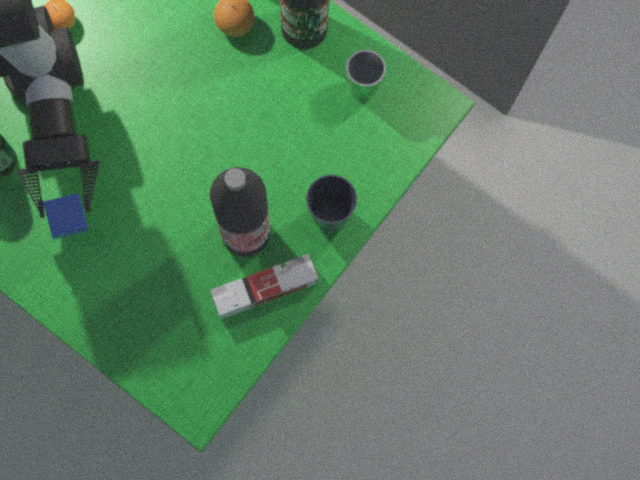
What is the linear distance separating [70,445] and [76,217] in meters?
0.937

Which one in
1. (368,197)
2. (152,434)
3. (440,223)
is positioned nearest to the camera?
(368,197)

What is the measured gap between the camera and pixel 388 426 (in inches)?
93.62

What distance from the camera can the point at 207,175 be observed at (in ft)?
5.747

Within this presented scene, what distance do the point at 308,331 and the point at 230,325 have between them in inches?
30.13

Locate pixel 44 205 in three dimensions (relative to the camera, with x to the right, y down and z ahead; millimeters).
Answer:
(-454, -57, 1597)

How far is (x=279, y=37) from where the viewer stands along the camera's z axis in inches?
71.81

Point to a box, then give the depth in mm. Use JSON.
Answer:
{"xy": [264, 286], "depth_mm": 1664}

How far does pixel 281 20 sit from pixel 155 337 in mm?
617

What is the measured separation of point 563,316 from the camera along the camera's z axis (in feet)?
8.062

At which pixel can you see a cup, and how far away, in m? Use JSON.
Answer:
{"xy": [365, 73], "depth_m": 1.791}

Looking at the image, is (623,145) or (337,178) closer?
(337,178)

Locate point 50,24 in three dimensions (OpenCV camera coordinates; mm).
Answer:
(-462, -369, 1662)

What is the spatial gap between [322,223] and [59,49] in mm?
523

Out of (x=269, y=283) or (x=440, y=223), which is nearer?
(x=269, y=283)

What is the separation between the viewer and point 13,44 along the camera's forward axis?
1.470 meters

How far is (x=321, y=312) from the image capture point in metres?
2.446

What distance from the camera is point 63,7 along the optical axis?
1772mm

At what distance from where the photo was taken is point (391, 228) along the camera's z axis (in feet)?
8.223
